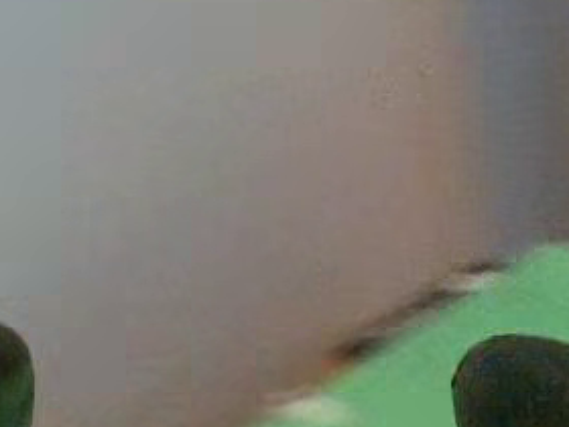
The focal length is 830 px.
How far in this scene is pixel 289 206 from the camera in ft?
2.568

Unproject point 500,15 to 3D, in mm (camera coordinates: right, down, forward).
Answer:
(220, -201, 900)

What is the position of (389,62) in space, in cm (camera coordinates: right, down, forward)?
(9.8, -14.2, 82.2)

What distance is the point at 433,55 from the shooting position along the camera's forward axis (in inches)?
33.51

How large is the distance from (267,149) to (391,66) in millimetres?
156

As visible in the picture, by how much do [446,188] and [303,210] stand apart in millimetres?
181

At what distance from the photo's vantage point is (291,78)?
765 mm

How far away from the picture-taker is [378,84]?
820 mm

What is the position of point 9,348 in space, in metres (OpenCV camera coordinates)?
(-0.032, 0.016, 0.094)

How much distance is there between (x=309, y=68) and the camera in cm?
77.4

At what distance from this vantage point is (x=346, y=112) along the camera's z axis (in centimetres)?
80.3

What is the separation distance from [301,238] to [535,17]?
36.6 cm

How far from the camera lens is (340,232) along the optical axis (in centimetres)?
82.0

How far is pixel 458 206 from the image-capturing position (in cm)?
90.9

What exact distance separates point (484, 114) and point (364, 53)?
0.579 feet

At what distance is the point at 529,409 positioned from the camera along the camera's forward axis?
0.088m

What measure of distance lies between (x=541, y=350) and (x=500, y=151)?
2.860 ft
